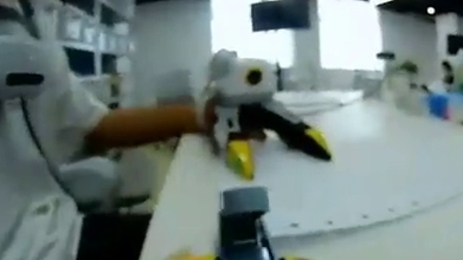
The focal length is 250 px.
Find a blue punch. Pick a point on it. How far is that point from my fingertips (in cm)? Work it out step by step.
Where the fingertips would meet: pixel (266, 246), depth ≈ 12.8 cm
Blue punch: pixel (248, 258), depth ≈ 10.9 cm
Forward = object depth - fingertip depth = 10.9 - 12.8 = -1.9 cm
Right of the fingertips ≈ -1.0 cm
Down from the fingertips ≈ -0.2 cm
Total distance = √(forward² + right² + down²) = √((-1.9)² + (-1.0)² + (-0.2)²) = 2.2 cm
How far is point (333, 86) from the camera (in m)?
4.59
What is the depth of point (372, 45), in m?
4.50
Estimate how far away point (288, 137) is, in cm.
32.6
